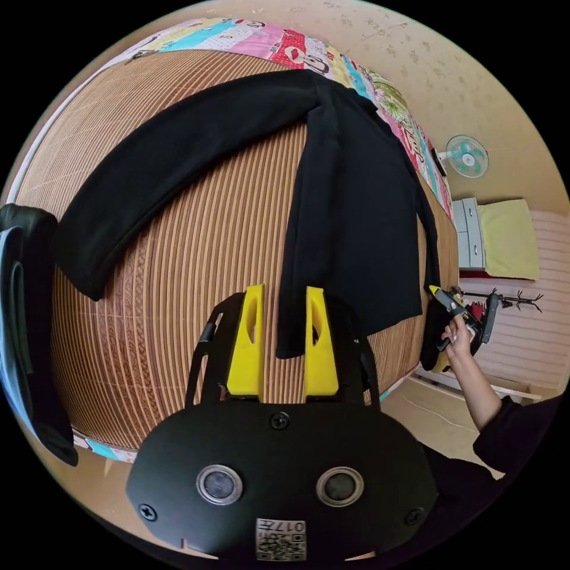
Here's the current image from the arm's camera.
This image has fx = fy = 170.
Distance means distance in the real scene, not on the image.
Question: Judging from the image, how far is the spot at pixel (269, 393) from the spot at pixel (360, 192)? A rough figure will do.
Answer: 0.37 meters

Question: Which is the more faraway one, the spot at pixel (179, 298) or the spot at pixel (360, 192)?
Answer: The spot at pixel (360, 192)

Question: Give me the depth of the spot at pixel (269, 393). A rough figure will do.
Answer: 0.21 meters

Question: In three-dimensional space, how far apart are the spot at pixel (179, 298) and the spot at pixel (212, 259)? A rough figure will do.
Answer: 0.06 meters

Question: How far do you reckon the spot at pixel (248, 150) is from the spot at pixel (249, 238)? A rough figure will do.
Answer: 0.13 meters

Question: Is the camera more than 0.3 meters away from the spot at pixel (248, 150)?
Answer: No

